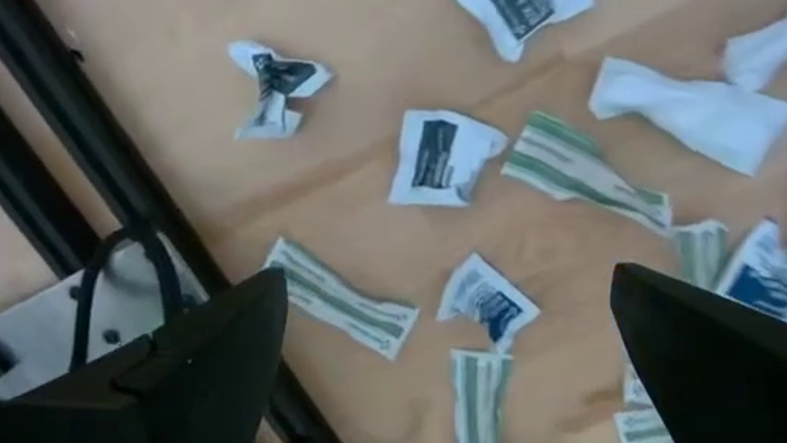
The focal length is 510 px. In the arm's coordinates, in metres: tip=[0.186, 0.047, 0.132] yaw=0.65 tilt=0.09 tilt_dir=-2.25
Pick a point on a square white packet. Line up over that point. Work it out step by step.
Square white packet: at (442, 160)
Going straight down, the gripper lands at: (448, 125)
Error right in the picture ≈ -0.003 m
Error up in the picture ≈ -0.017 m
Picture right, in the arm's axes = (cos(yaw), sin(yaw)) = (cos(0.65), sin(0.65)) = (0.796, 0.605)
Picture up, in the arm's axes = (-sin(yaw), cos(yaw)) = (-0.605, 0.796)
Move = error right · picture right + error up · picture up = -0.003 · (0.796, 0.605) + (-0.017) · (-0.605, 0.796) = (0.008, -0.015) m
New position = tip + move = (0.186, 0.047) + (0.008, -0.015) = (0.194, 0.032) m
Distance to move = √(0.008² + (-0.015)²) = 0.017 m
Lined up before moving (within 0.02 m)? 0.017 < 0.02, so yes
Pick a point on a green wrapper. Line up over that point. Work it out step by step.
Green wrapper: at (584, 179)
Going straight down, the gripper lands at: (448, 125)
Error right in the picture ≈ 0.066 m
Error up in the picture ≈ -0.024 m
Picture right, in the arm's axes = (cos(yaw), sin(yaw)) = (cos(0.65), sin(0.65)) = (0.796, 0.605)
Picture up, in the arm's axes = (-sin(yaw), cos(yaw)) = (-0.605, 0.796)
Move = error right · picture right + error up · picture up = 0.066 · (0.796, 0.605) + (-0.024) · (-0.605, 0.796) = (0.067, 0.021) m
New position = tip + move = (0.186, 0.047) + (0.067, 0.021) = (0.253, 0.068) m
Distance to move = √(0.067² + 0.021²) = 0.070 m
Lined up before moving (within 0.02 m)? 0.070 ≥ 0.02, so no
